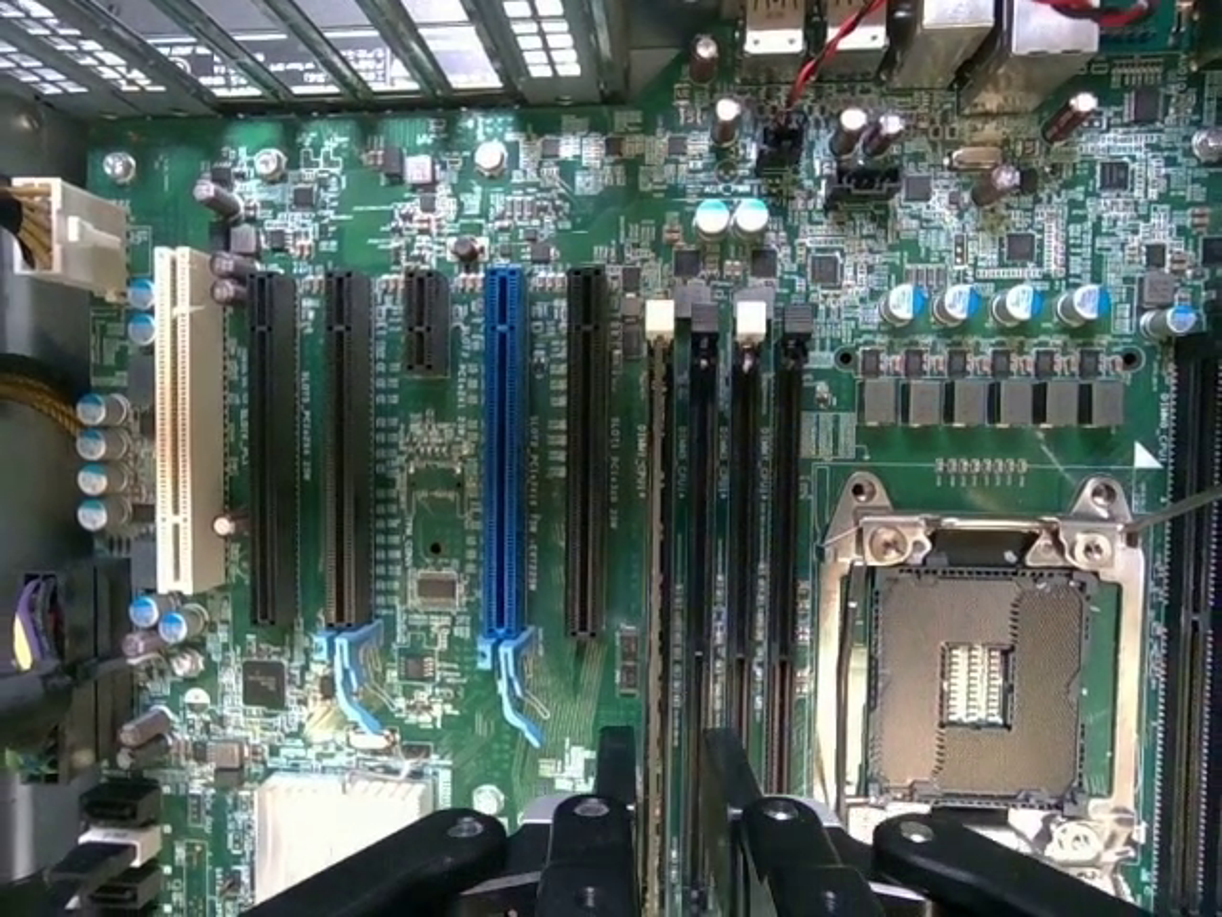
- How wide is the bare CPU socket seen at (974, 669) where the fingers would close on it?
- 50 mm
- How far is it from the ram seen at (661, 574) over to the bare CPU socket seen at (974, 669)?
- 80 mm
- the depth at the ram seen at (661, 574)?
- 184 mm
